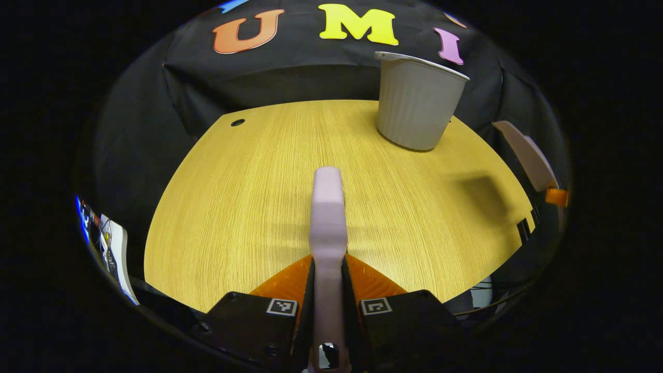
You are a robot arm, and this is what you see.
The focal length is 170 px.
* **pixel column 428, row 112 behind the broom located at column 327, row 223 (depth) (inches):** 5
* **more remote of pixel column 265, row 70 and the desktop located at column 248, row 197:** pixel column 265, row 70
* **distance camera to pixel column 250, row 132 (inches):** 17
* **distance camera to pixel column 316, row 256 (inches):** 5
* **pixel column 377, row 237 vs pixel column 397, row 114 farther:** pixel column 397, row 114
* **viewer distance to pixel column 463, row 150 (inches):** 15
